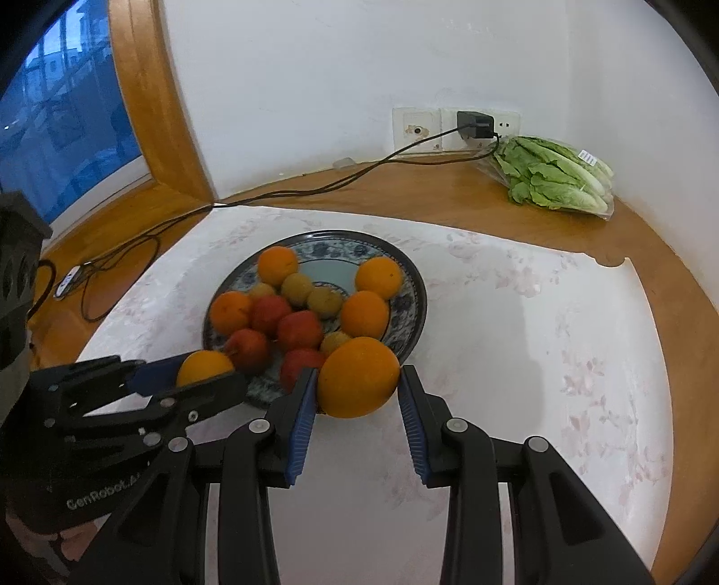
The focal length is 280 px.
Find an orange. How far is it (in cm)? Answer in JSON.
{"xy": [360, 374], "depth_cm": 10.8}
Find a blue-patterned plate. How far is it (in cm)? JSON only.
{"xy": [330, 257], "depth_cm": 25.5}
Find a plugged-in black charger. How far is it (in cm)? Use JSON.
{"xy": [483, 123], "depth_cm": 34.3}
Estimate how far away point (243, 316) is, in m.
0.186
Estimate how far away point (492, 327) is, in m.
0.192
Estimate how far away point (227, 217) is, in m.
0.366
